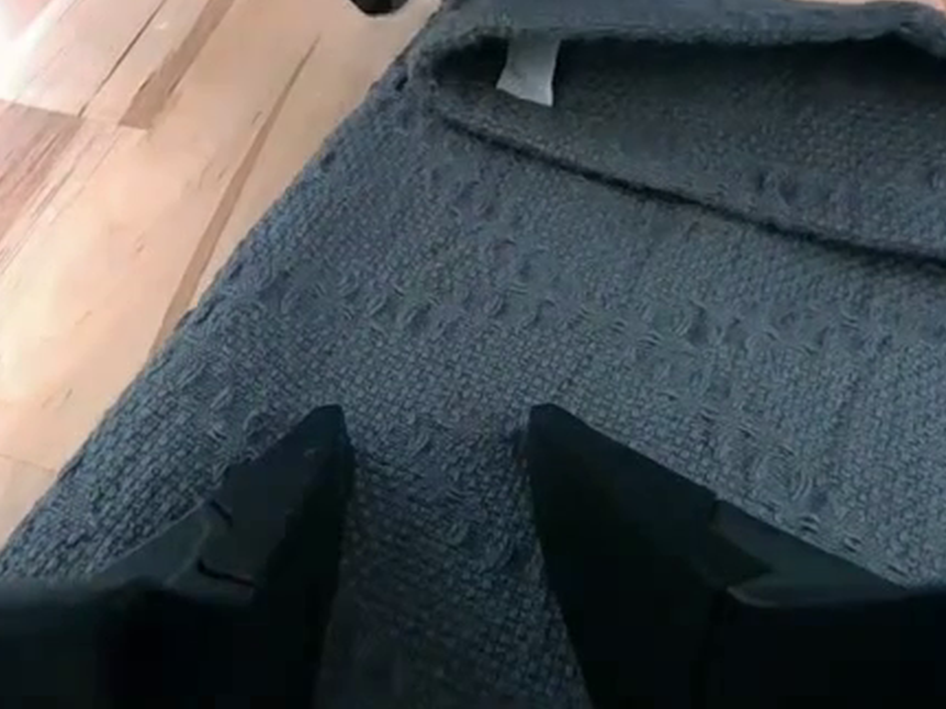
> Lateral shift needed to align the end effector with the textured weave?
5.3 cm to the right.
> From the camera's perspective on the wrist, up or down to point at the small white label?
Up.
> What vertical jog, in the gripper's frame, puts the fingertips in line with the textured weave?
2.4 cm up.
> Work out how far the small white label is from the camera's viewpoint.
Around 14.8 cm.
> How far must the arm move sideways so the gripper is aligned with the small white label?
2.1 cm to the right.
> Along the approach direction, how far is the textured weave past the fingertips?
Around 2.8 cm.
